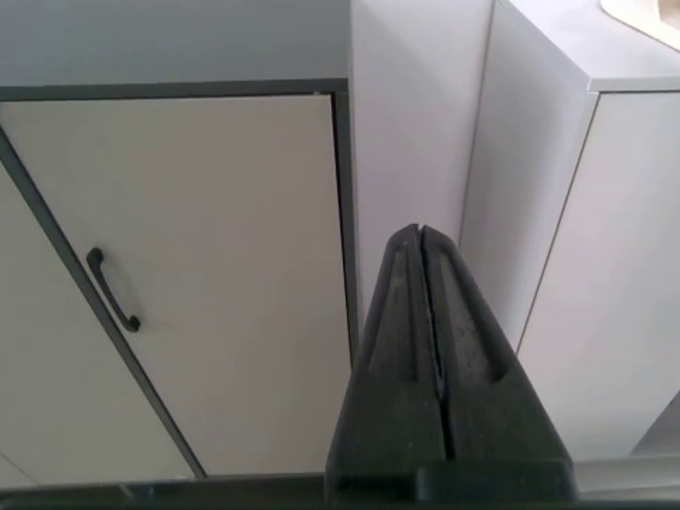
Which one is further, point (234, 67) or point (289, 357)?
point (289, 357)

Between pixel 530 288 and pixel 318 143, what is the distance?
247mm

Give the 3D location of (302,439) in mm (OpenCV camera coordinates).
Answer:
(-51, 252, 638)

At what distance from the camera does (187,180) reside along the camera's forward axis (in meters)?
0.360

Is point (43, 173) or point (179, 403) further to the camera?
point (179, 403)

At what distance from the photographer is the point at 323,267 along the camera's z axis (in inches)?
16.04

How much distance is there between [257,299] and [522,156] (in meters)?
0.287

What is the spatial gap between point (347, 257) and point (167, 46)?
204mm

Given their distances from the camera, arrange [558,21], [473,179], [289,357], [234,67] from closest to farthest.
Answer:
1. [234,67]
2. [558,21]
3. [289,357]
4. [473,179]

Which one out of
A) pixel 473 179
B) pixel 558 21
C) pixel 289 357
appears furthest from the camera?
pixel 473 179

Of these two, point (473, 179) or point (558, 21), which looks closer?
point (558, 21)

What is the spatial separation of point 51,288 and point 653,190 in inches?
20.76

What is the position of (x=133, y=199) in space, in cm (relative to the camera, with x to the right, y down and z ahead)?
(-15.9, -4.3, 37.6)

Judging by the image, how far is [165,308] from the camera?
0.461m

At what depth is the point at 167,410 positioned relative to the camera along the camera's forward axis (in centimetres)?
59.5

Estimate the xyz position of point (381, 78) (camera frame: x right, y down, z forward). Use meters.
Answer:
(0.052, -0.220, 0.584)

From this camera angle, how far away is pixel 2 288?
18.07 inches

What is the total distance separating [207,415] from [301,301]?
25.9cm

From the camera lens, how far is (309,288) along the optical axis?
42.7 centimetres

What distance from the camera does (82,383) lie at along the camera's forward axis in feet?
1.847

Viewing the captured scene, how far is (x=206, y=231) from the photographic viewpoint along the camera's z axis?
15.44 inches

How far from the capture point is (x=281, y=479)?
74.5 centimetres

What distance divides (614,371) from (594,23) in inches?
15.19
